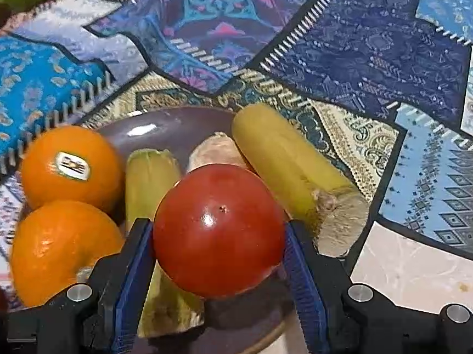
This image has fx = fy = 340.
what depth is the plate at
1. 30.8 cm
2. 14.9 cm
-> 2
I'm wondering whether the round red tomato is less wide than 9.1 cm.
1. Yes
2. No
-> 1
